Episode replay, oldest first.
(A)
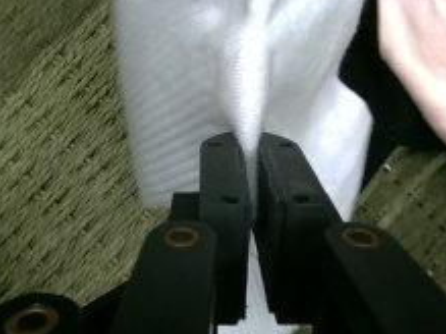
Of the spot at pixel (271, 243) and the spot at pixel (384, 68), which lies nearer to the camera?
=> spot at pixel (271, 243)
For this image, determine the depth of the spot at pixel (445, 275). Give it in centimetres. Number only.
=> 20.6
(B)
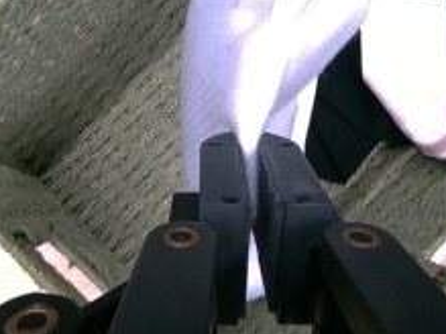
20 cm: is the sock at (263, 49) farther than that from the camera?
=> No.
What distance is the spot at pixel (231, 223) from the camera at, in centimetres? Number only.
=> 8.5
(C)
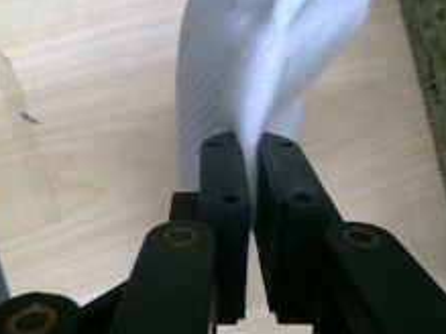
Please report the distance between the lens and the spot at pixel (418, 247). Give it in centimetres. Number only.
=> 23.2
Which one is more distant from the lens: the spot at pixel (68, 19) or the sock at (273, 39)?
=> spot at pixel (68, 19)
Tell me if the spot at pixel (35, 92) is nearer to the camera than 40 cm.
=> Yes.
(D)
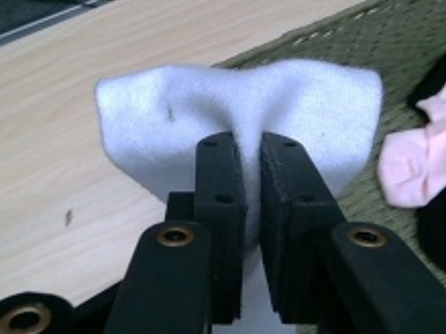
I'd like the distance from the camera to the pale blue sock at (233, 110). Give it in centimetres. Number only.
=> 13.2
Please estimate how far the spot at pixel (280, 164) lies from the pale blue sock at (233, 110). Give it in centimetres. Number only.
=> 3.7
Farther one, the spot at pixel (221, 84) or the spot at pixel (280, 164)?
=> spot at pixel (221, 84)
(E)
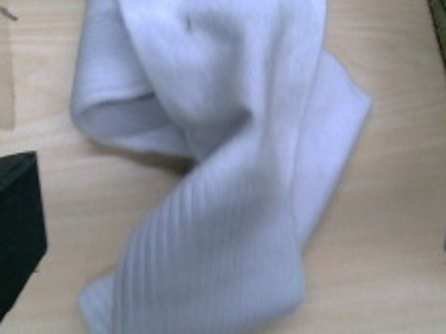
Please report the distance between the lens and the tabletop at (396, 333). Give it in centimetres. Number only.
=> 18.0
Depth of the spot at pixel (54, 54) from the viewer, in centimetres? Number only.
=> 19.4
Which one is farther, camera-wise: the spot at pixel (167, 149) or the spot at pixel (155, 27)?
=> spot at pixel (167, 149)
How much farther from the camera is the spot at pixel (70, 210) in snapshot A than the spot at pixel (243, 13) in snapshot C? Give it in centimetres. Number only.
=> 9.3
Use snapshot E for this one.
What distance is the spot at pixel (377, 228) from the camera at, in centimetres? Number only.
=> 18.9
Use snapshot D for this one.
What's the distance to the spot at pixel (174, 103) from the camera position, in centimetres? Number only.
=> 14.7
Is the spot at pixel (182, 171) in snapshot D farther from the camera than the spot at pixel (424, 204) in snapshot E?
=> No.
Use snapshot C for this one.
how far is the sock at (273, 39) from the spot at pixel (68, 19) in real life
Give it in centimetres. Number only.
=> 14.5
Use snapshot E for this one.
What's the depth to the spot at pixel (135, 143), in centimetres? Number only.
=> 17.6
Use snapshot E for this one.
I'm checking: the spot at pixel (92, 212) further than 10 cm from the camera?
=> Yes.
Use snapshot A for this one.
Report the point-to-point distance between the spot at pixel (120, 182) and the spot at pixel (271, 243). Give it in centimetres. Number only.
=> 14.5
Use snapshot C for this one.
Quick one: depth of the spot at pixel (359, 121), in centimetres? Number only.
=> 22.9
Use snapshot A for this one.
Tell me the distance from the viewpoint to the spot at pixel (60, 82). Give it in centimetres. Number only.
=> 21.8
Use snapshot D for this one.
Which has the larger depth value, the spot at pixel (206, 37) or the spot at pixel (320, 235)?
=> spot at pixel (206, 37)
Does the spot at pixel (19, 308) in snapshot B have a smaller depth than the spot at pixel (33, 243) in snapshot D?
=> Yes.
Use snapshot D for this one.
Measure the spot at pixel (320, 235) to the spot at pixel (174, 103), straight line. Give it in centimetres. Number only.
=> 7.9
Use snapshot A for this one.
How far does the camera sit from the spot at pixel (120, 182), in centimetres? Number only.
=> 22.0
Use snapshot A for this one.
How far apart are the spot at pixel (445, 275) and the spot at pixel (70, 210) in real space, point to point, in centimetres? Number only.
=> 18.2
